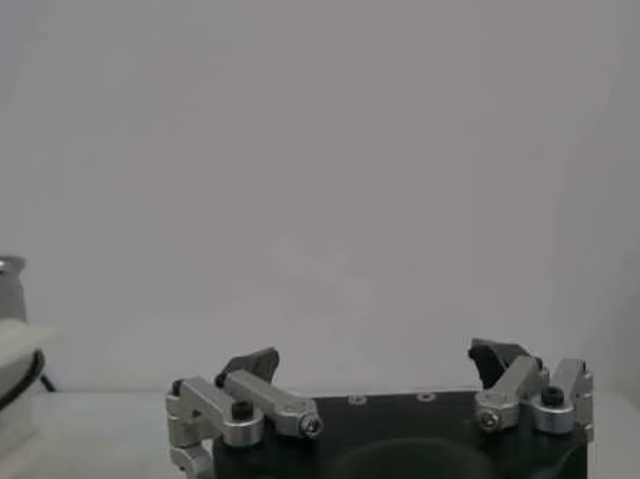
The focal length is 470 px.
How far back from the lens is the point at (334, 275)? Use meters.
Roughly 0.566 meters from the viewpoint.
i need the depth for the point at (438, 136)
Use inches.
Approximately 20.2 inches.
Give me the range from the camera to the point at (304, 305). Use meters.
Roughly 0.579 meters from the viewpoint.
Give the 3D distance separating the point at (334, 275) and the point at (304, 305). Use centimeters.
About 5.4 centimeters, straight-line.
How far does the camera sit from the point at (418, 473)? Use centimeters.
About 12.3 centimeters from the camera.
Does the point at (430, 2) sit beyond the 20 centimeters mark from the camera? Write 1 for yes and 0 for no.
1
